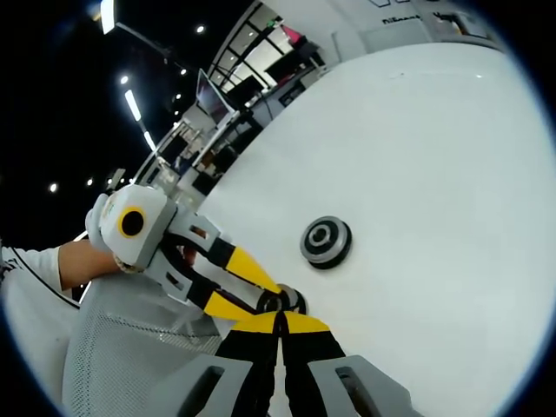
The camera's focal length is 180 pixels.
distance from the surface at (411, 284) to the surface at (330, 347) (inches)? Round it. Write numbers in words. Three inches.
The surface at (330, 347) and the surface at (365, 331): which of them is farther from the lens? The surface at (365, 331).
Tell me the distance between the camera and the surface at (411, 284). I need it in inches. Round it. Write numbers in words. Four inches.
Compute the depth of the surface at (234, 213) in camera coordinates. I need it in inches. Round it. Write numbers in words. Thirteen inches.
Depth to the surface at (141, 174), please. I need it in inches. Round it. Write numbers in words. One hundred sixty-six inches.
